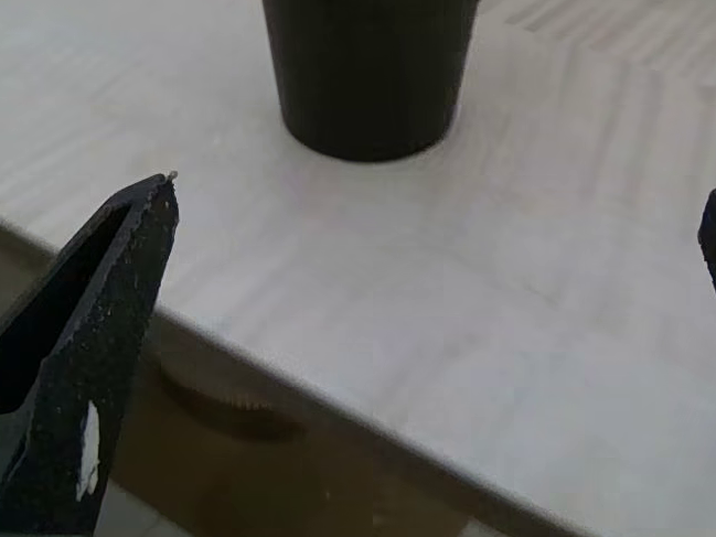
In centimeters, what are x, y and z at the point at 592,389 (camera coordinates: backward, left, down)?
(-18.0, -5.9, 3.0)

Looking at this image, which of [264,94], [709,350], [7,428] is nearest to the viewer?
[7,428]

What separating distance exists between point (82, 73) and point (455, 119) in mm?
145

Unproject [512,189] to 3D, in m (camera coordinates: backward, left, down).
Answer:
(-0.231, -0.050, -0.026)

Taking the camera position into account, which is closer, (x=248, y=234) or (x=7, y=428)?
(x=7, y=428)

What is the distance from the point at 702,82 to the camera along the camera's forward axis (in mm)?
272

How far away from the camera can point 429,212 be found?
0.224 meters

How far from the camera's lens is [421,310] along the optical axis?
0.199 metres

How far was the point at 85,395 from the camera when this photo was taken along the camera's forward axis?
0.088 metres

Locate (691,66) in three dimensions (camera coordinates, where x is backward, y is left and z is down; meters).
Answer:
(-0.280, -0.134, -0.081)

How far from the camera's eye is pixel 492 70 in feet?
0.913

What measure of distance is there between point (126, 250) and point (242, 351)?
9.0 centimetres

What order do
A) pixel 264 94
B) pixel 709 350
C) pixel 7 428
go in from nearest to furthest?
pixel 7 428
pixel 709 350
pixel 264 94

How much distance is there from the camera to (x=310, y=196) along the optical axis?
9.07 inches

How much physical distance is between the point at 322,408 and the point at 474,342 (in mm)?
44

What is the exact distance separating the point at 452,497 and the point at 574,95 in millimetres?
162

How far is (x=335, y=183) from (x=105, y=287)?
14.4 cm

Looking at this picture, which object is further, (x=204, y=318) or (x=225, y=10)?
(x=225, y=10)

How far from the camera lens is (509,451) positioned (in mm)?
170

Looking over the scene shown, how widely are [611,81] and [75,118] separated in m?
0.202

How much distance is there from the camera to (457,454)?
0.558 feet

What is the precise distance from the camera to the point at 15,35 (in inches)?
11.56
